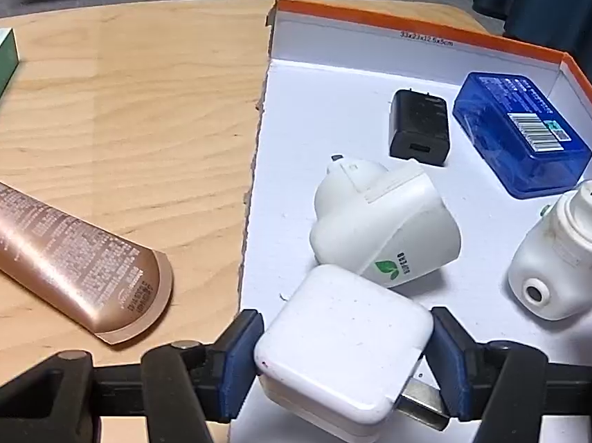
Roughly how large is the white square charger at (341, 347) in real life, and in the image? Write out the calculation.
True size ≈ 4.3 cm
Edges: (302, 418), (377, 284)
Size in the image = √((377 - 302)² + (418 - 284)²) = 154 px
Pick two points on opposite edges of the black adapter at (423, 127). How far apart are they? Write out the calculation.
True size ≈ 3.6 cm
Edges: (389, 124), (448, 130)
Size in the image = √((448 - 389)² + (130 - 124)²) = 59 px
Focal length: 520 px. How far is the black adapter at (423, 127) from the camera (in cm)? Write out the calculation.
Distance = focal length × true size / size in the image = 520 × 3.6 / 59 = 31.7 cm
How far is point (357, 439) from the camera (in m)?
0.127
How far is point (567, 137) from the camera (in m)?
0.308
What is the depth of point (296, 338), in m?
0.132
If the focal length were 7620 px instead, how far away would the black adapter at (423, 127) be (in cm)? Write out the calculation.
Distance = focal length × true size / size in the image = 7620 × 3.6 / 59 = 464.9 cm
